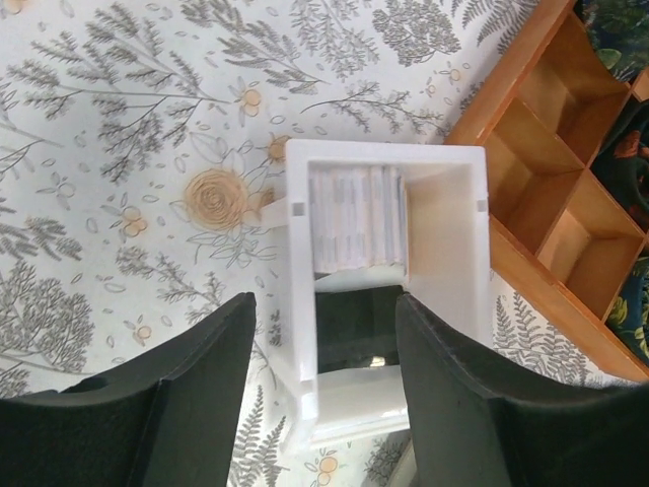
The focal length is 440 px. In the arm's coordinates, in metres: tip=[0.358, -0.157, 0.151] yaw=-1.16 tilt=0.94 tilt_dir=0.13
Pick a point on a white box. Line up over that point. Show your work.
White box: at (448, 255)
Where the gripper would land: (250, 278)
Gap right in the picture ≈ 0.116 m
Gap up in the picture ≈ 0.016 m
Picture right, in the arm's axes = (cos(yaw), sin(yaw)) = (cos(-1.16), sin(-1.16)) = (0.399, -0.917)
Picture up, in the arm's axes = (-sin(yaw), cos(yaw)) = (0.917, 0.399)
Move = gap right × picture right + gap up × picture up = 0.116 × (0.399, -0.917) + 0.016 × (0.917, 0.399) = (0.061, -0.100) m
Target = tip + move = (0.358, -0.157) + (0.061, -0.100) = (0.419, -0.257) m
Distance to move = √(0.061² + (-0.100)²) = 0.117 m
Lined up to begin with (within 0.02 m)? 0.117 ≥ 0.02, so no
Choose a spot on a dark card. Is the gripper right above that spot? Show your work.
Dark card: at (357, 335)
Where the gripper would land: (250, 278)
Gap right in the picture ≈ 0.074 m
Gap up in the picture ≈ -0.040 m
Picture right, in the arm's axes = (cos(yaw), sin(yaw)) = (cos(-1.16), sin(-1.16)) = (0.399, -0.917)
Picture up, in the arm's axes = (-sin(yaw), cos(yaw)) = (0.917, 0.399)
Move = gap right × picture right + gap up × picture up = 0.074 × (0.399, -0.917) + (-0.040) × (0.917, 0.399) = (-0.007, -0.084) m
Target = tip + move = (0.358, -0.157) + (-0.007, -0.084) = (0.351, -0.241) m
Distance to move = √((-0.007)² + (-0.084)²) = 0.084 m
Lined up (within 0.02 m)? 0.084 ≥ 0.02, so no
